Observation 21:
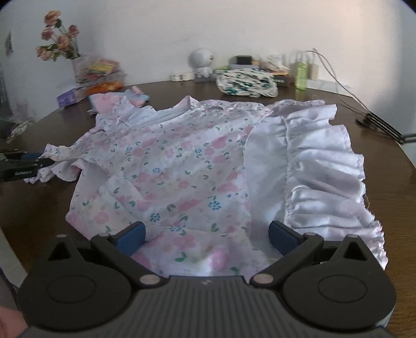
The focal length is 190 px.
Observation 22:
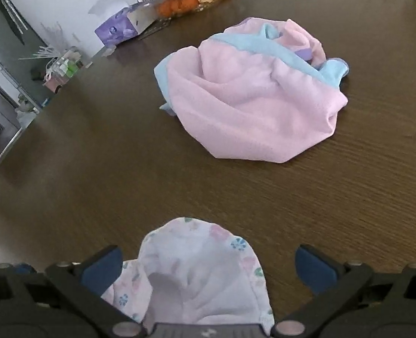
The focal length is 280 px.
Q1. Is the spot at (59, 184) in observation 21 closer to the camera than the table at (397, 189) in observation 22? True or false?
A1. False

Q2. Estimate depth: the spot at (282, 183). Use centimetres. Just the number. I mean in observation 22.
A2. 19.2

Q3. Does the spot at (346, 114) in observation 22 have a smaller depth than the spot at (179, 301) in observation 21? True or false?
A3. False

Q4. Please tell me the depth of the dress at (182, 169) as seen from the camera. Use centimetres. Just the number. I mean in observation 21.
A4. 22.9

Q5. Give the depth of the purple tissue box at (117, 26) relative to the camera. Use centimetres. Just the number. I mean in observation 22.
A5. 60.6

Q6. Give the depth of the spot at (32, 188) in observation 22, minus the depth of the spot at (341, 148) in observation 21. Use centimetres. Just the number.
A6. 18.7

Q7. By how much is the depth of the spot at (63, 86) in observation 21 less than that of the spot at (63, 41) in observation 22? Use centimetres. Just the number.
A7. 113.9

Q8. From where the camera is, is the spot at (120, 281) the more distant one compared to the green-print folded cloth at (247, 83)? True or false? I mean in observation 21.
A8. False

